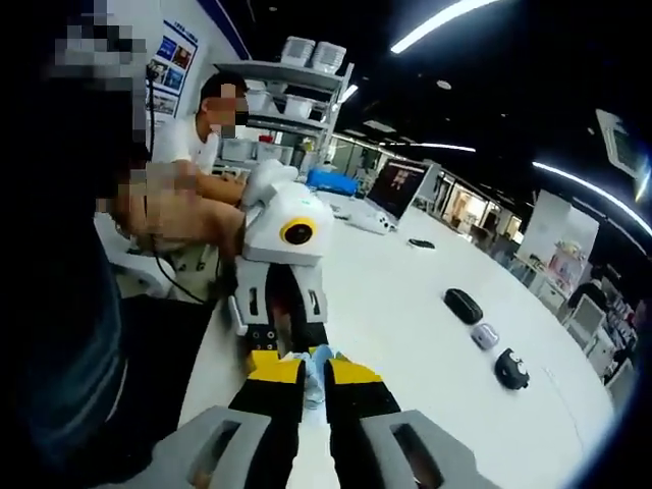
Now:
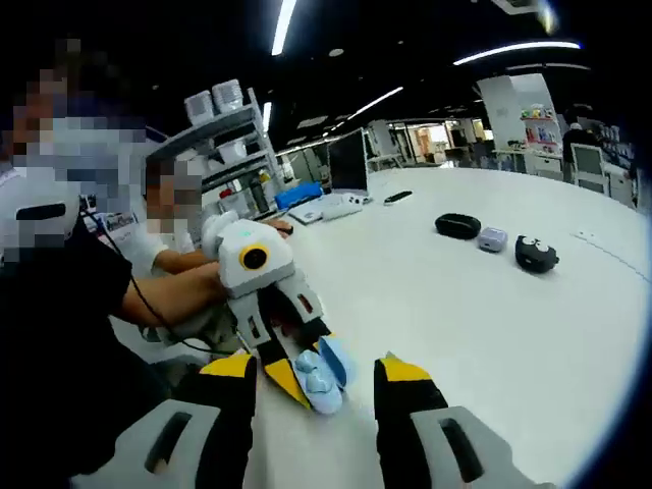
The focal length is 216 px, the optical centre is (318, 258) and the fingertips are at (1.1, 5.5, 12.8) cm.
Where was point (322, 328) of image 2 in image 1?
[322, 335]
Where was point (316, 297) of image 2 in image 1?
[325, 301]
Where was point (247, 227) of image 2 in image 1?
[305, 195]
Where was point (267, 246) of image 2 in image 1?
[317, 227]
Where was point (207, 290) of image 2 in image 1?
[209, 228]
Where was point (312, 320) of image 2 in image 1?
[315, 322]
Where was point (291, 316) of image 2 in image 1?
[291, 306]
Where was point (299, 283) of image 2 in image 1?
[314, 278]
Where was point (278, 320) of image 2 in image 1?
[274, 302]
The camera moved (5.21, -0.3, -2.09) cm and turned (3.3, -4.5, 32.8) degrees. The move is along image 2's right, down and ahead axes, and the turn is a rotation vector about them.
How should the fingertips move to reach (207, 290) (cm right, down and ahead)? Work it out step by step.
In image 1: (209, 228)
Lens distortion: too large to triangulate
Estimated depth ≈ 29.4 cm
Right of the camera ≈ -16.8 cm
Down from the camera ≈ 4.9 cm
From the fingertips = (right, down, depth) − fingertips = (-16.8, 4.9, 29.4) − (1.1, 5.5, 12.8) = (-17.9, -0.6, 16.6) cm
If I closed now, would that point be between the fingertips? no
